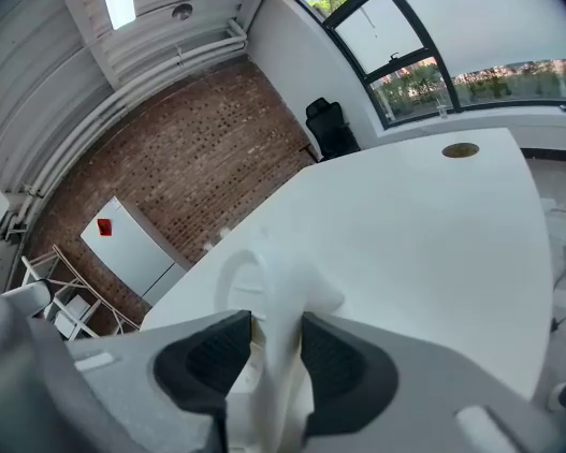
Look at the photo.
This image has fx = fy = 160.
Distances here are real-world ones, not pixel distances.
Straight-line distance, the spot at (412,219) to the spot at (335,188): 0.18 meters.
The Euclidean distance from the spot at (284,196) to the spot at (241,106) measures 2.30 meters.
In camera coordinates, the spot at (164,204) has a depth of 1.73 meters.
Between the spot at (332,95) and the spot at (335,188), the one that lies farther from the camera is the spot at (332,95).
